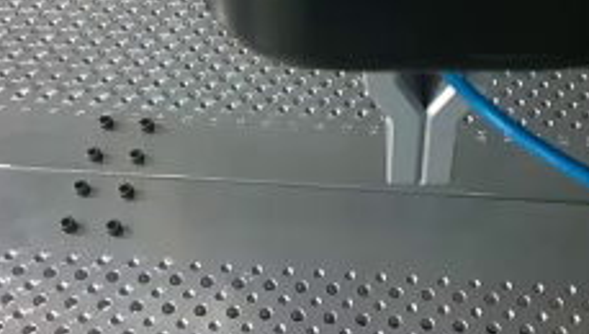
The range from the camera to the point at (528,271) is 49 centimeters.
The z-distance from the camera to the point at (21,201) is 55 centimeters.
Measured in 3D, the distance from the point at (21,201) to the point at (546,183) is 36 centimeters.
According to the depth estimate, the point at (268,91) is 60 centimeters from the camera.
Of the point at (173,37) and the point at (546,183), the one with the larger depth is the point at (173,37).
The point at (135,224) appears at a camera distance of 53 centimeters.
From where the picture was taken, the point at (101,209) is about 54 centimeters away.
